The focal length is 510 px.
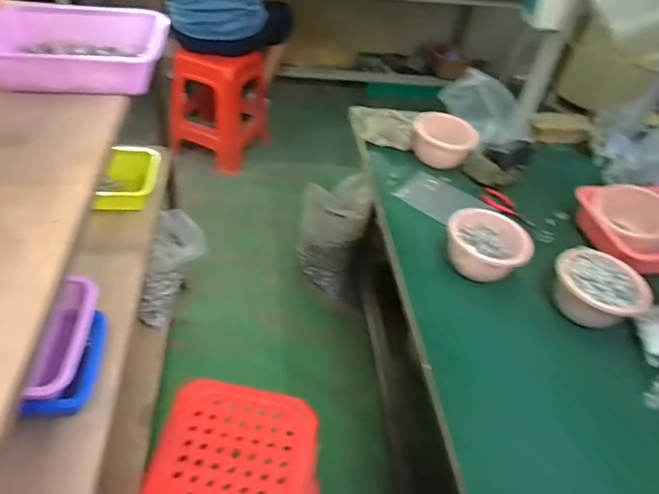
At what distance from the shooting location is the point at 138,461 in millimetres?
1135

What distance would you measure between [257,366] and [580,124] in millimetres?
1168

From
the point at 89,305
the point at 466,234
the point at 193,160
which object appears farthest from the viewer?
the point at 193,160

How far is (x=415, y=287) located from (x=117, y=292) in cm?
63.2

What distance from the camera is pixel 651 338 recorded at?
98.4cm

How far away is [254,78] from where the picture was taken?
204.0 cm

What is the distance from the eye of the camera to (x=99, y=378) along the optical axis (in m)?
0.84

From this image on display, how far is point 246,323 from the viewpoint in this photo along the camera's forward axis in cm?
165.0

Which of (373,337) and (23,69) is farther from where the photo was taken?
(373,337)

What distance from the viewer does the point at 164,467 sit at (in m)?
0.89

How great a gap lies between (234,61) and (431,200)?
3.814ft

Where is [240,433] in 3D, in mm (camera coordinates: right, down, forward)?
(-170, 353, 960)

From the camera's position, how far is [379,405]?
1571 millimetres

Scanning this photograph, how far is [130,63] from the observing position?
0.84 meters

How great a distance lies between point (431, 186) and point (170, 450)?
77.7 centimetres

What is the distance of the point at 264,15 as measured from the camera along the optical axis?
2.02m

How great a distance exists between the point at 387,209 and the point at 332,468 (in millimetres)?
702

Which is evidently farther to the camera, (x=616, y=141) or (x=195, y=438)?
(x=616, y=141)

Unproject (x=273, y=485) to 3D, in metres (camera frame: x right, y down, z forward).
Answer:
(-0.099, 0.417, 0.888)

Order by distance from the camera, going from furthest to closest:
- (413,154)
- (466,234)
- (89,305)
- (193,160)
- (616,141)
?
(193,160)
(616,141)
(413,154)
(466,234)
(89,305)

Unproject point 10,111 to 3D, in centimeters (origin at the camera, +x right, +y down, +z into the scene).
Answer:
(-50.6, -21.5, 77.2)

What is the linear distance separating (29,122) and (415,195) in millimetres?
768
